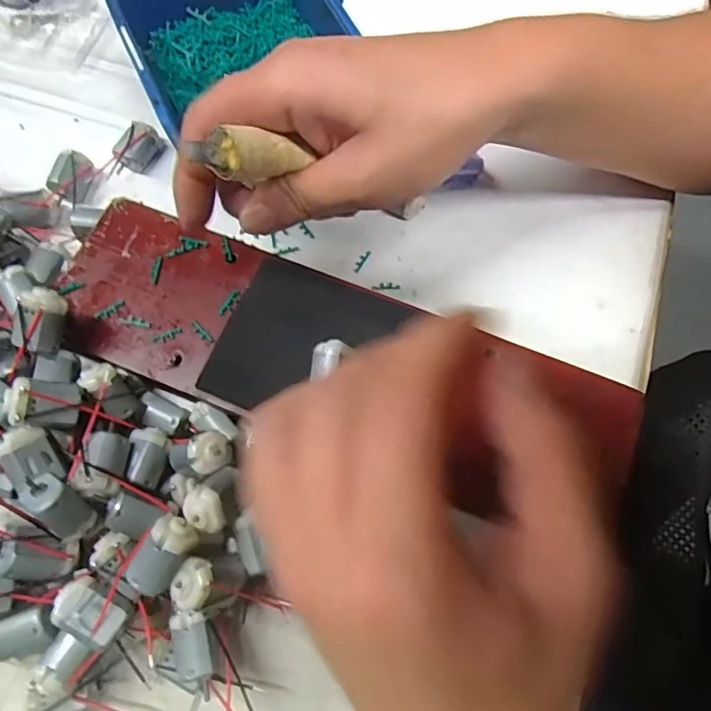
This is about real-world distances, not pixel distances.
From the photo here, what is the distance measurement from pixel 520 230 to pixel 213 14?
0.733 feet

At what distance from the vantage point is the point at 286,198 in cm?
21.6

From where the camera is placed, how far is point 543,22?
208 mm

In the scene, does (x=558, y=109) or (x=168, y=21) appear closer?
(x=558, y=109)

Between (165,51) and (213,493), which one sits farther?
(165,51)

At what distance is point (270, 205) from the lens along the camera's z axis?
0.716ft

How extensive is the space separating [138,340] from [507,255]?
20.5 centimetres

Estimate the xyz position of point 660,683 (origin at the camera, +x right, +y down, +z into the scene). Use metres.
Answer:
(0.184, 0.198, 0.308)

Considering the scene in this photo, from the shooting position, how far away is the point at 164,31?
299 millimetres

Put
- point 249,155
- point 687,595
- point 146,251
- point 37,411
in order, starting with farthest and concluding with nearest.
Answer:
point 687,595
point 146,251
point 37,411
point 249,155

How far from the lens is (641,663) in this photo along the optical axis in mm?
315

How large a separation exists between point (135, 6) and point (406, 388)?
11.51 inches

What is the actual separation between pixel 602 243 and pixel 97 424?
283 millimetres

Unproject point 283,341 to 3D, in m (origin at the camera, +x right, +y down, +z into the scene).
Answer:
(-0.035, -0.007, 0.246)

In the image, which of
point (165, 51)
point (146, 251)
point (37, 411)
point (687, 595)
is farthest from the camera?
point (687, 595)

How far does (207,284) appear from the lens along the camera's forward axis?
0.26 m

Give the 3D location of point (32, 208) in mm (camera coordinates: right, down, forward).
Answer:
(-180, -82, 285)

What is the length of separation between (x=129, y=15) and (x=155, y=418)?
0.23 metres

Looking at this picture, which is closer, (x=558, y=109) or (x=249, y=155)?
(x=249, y=155)

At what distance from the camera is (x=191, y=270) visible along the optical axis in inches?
10.40

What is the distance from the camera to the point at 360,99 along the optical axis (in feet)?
0.60

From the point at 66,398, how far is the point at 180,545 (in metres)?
0.08

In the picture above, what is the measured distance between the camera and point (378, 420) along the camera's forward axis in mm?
125
